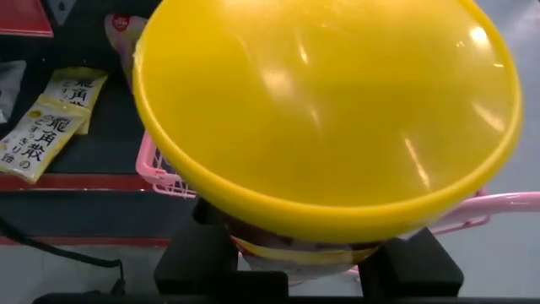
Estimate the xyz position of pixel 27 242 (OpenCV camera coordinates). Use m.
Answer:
(-0.793, 0.291, 0.910)

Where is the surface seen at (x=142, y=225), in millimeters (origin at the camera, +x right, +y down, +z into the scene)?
(-424, 241, 923)

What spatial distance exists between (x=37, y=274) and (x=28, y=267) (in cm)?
4.2

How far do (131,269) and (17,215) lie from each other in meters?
0.408

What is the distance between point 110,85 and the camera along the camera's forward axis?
27.37 inches

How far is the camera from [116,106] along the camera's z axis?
671 mm

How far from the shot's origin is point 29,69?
0.697m

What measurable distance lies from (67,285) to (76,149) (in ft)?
1.937

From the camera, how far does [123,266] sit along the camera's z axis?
0.960 m

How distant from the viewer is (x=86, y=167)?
598mm

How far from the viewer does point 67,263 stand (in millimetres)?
946

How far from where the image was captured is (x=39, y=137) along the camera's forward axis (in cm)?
59.5

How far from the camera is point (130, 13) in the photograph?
0.543m

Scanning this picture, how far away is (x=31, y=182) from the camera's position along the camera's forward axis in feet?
1.848

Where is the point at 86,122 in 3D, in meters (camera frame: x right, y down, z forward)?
(-0.421, -0.071, 0.636)

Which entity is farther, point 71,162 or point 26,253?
point 26,253

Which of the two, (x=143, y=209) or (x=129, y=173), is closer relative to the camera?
(x=129, y=173)

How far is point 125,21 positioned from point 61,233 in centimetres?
74.4

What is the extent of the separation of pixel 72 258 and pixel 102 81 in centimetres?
65.6

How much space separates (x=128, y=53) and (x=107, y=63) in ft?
0.508
